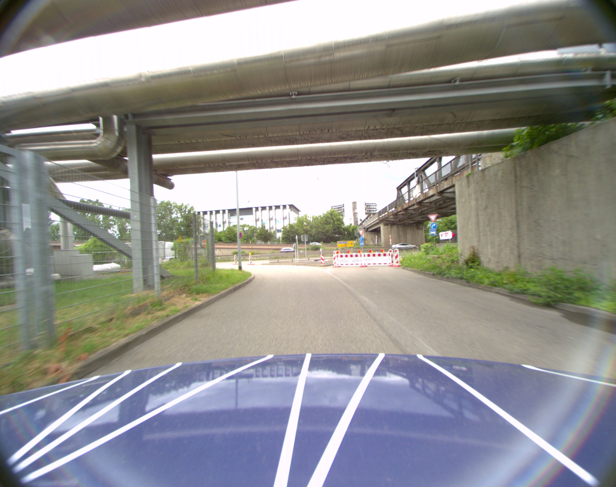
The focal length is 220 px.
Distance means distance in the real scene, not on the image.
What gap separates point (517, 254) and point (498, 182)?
2556 mm

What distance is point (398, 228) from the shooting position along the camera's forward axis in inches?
1740

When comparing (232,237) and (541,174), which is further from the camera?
(232,237)

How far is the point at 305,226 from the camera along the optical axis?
237ft

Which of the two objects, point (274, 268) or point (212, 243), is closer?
point (212, 243)

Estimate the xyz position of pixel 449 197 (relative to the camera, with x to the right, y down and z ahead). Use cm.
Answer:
(1258, -438, 1944)

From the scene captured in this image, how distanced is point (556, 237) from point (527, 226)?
851mm

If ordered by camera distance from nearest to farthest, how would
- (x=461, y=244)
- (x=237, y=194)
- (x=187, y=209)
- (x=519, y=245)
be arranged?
1. (x=519, y=245)
2. (x=461, y=244)
3. (x=237, y=194)
4. (x=187, y=209)

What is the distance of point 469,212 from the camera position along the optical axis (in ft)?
29.7

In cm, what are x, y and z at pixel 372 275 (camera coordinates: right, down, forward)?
(367, 172, 1247)

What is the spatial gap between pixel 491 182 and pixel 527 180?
139cm

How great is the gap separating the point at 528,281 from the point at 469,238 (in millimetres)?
3176

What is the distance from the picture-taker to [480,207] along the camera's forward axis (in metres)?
8.43

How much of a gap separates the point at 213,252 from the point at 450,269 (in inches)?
446

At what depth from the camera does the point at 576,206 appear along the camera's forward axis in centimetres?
536

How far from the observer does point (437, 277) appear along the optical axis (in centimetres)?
920

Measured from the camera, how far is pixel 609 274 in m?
4.82

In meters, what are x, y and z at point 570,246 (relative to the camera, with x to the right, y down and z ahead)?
(6.69, 0.02, 5.55)

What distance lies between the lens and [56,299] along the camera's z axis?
6.00 m

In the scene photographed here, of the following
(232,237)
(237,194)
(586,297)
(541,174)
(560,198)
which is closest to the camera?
(586,297)

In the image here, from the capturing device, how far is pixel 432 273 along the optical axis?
32.6 feet

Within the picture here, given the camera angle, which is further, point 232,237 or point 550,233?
point 232,237

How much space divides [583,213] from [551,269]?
1655mm
